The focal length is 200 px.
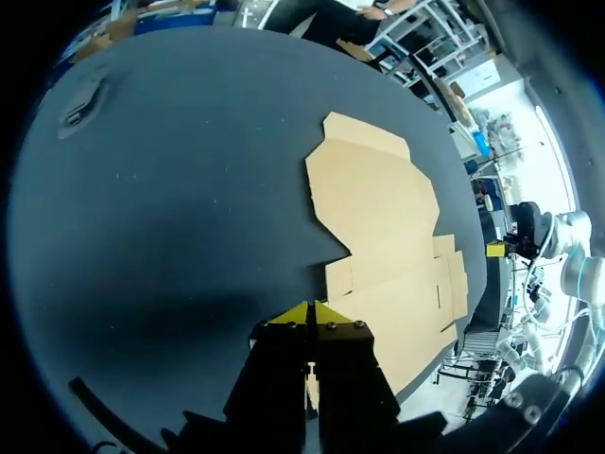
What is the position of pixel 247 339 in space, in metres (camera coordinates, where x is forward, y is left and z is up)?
(0.142, 0.053, -0.087)

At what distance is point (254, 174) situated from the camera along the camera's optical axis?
173mm

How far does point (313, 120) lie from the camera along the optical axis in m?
0.222

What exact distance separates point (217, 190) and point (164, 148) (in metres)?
0.072

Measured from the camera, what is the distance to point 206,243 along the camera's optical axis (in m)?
0.143

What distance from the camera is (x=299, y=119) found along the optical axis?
0.211 metres

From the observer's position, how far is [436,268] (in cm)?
29.6

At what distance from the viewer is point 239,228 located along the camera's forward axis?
0.519 ft

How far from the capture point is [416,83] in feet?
7.582

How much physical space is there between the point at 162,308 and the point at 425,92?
12.715ft

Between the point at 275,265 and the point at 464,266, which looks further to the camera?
the point at 464,266

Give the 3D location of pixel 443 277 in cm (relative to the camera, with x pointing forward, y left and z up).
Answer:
(30.6, -24.8, -8.3)

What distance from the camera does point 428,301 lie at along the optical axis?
0.271 m

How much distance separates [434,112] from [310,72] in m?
0.578

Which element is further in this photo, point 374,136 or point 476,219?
point 476,219

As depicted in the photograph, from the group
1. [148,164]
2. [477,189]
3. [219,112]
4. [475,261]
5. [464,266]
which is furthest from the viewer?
[477,189]

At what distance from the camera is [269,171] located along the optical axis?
0.594ft

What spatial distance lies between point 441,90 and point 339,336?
1.595 meters

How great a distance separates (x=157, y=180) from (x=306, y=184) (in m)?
0.144

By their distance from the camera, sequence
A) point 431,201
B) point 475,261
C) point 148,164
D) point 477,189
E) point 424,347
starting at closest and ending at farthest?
1. point 148,164
2. point 424,347
3. point 431,201
4. point 475,261
5. point 477,189

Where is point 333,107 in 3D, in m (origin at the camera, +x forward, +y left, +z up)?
(0.246, -0.032, 0.183)

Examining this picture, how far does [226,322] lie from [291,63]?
1.166 ft

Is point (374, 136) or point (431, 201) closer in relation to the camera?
point (374, 136)
